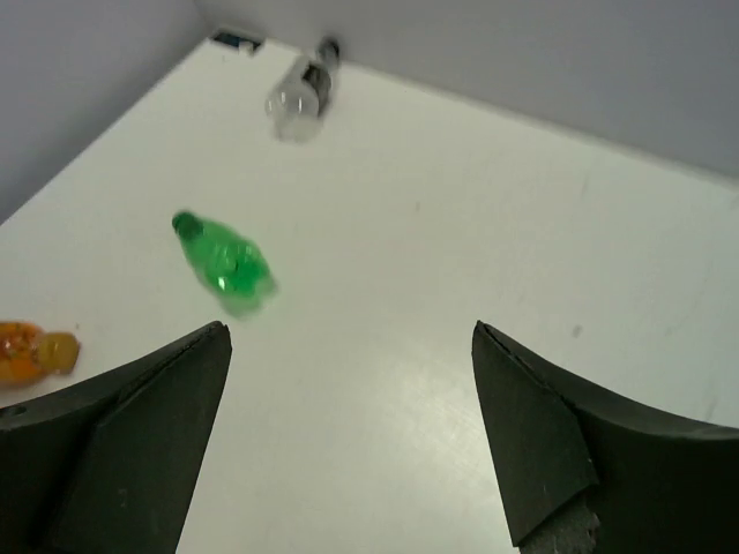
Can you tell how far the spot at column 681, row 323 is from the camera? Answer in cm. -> 38.1 cm
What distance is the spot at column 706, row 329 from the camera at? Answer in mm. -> 375 mm
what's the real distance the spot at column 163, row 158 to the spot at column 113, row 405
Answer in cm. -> 62.3 cm
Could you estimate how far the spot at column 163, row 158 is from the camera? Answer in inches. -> 24.6 in
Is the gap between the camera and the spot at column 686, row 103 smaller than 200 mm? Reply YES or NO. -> NO
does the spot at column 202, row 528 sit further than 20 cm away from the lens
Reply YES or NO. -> YES
